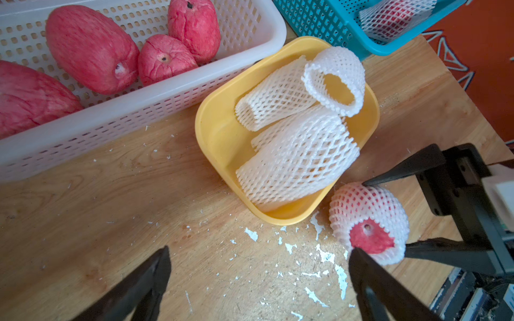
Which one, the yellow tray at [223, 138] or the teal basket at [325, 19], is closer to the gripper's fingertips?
The yellow tray.
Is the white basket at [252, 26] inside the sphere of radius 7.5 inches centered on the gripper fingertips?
No.
